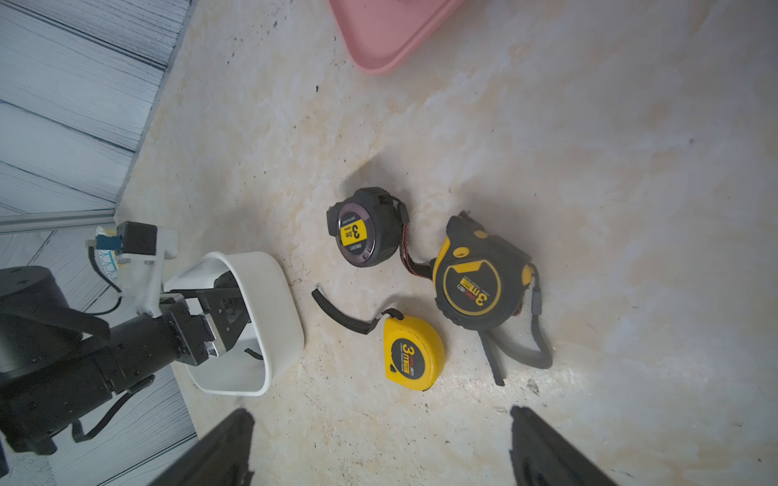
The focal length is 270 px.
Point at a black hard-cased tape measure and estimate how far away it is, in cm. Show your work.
Location: (363, 220)
Edge pixels: (350, 197), (388, 257)
Size in pixels = sqrt((388 - 350)**2 + (257 - 197)**2) = 71 px
Actual size ~ 5.6 cm
Depth = focal length * actual size / size in pixels = 270 * 5.6 / 71 = 21.3 cm
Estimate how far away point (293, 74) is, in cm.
27.5
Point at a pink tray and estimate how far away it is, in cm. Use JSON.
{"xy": [385, 27], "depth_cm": 21.2}
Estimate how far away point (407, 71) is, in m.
0.213
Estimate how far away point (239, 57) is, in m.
0.312
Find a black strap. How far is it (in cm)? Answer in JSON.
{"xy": [360, 326], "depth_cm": 29.0}
